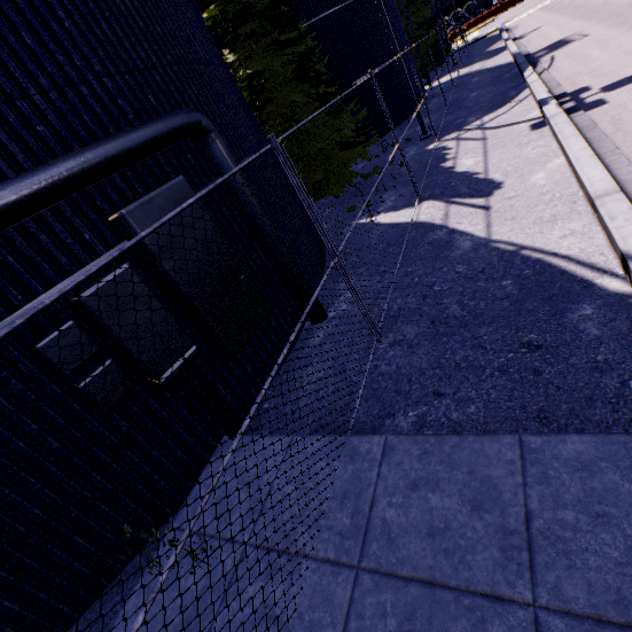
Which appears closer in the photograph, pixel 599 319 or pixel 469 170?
pixel 599 319

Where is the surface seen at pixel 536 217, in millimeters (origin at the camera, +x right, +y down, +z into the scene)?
(4016, -1815, 6649)

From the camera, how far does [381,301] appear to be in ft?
20.8

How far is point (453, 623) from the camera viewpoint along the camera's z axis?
2.52 m

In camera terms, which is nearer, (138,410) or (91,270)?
(91,270)

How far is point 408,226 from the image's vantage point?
7.98 m

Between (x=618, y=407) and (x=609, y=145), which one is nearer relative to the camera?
(x=618, y=407)

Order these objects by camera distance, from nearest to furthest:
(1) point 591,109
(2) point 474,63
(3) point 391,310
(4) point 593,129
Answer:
(3) point 391,310, (4) point 593,129, (1) point 591,109, (2) point 474,63

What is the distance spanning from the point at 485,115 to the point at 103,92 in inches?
527

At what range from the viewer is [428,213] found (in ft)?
27.2

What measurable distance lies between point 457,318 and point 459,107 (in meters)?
14.7

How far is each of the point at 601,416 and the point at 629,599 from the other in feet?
5.55

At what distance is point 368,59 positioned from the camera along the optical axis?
17.8m

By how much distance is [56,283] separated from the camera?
386 centimetres

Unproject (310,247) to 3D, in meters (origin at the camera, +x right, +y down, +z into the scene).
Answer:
(-0.13, -1.58, 8.26)

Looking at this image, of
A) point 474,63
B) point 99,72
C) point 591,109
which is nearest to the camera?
point 99,72

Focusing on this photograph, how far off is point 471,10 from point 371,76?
75.9 metres

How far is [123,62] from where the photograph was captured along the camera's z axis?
4635mm

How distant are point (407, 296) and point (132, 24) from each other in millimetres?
5639

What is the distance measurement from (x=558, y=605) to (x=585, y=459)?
1031mm

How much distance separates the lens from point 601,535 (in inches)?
98.1

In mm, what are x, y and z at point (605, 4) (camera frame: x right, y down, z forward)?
(15601, -16874, 19154)

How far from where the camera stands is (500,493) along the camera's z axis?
2.97 m
